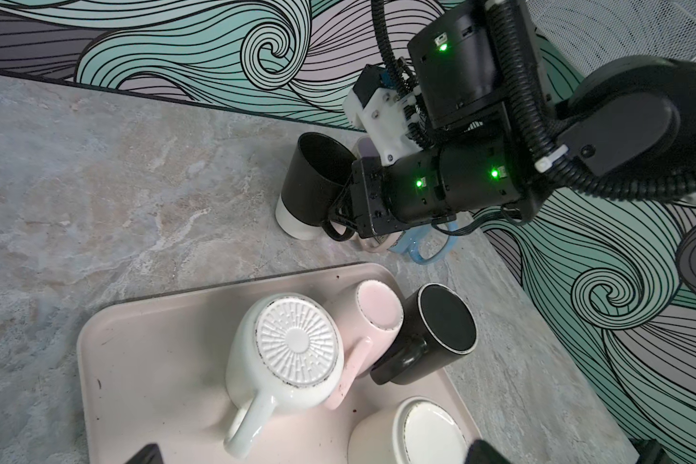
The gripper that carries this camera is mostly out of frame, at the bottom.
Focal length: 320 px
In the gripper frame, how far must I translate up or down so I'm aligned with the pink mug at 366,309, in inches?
2.9 inches down
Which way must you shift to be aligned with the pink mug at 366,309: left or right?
right
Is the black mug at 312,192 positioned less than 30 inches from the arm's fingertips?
yes
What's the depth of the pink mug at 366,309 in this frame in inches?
11.5 inches
